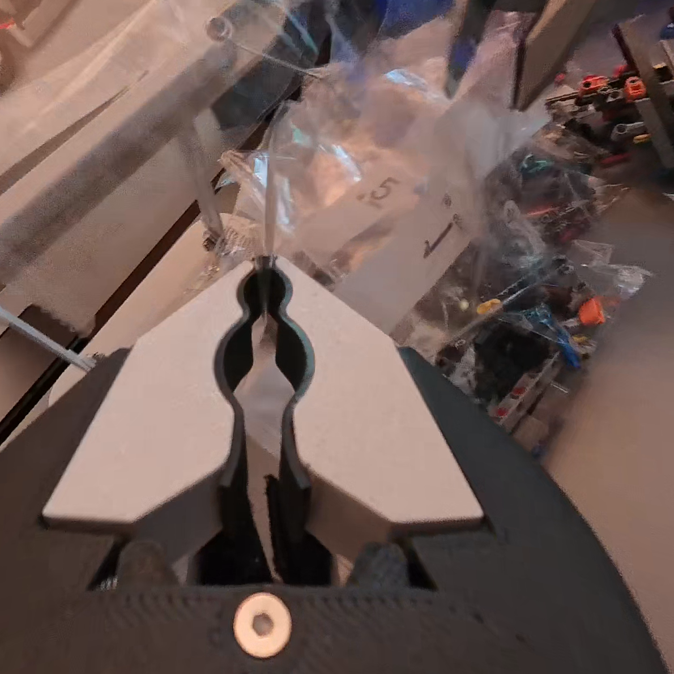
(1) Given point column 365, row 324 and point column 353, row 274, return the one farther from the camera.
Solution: Point column 353, row 274.
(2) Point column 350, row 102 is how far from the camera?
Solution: Roughly 0.181 metres.
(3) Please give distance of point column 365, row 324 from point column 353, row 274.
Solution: Best guess: 0.060 metres.
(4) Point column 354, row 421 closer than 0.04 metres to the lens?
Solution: No
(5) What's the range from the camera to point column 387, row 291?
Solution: 0.169 metres.
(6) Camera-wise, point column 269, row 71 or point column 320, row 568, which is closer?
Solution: Point column 320, row 568 is in front.
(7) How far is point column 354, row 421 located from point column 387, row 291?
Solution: Close to 0.095 metres.
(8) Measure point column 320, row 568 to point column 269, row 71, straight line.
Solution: Roughly 0.451 metres in a straight line.
